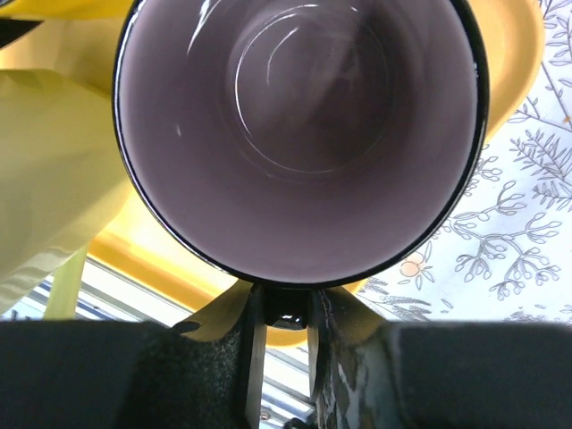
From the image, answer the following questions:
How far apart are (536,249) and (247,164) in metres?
0.157

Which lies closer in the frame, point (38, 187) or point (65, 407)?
point (65, 407)

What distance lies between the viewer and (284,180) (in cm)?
13.1

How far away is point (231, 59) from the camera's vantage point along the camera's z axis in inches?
4.82

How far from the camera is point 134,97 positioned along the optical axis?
8.9 centimetres

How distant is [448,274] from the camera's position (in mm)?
195

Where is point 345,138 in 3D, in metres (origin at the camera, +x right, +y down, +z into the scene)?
(0.021, -0.030, 0.130)

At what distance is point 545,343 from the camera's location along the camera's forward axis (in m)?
0.033

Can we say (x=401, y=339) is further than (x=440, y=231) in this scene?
No

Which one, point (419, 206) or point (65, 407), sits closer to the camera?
point (65, 407)

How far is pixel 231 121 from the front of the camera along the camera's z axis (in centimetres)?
13.0

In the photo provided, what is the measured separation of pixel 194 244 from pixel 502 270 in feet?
0.562

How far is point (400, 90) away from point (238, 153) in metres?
0.060

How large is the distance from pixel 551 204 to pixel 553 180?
0.48 inches

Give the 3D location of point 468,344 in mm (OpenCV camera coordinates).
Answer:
(17, 12, 33)

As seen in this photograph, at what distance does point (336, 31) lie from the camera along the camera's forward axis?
11.9 centimetres

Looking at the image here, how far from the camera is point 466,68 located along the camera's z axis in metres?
0.076

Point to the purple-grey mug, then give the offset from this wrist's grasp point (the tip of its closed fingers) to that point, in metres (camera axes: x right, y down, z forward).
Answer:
[299, 134], offset (0.005, -0.051, -0.016)
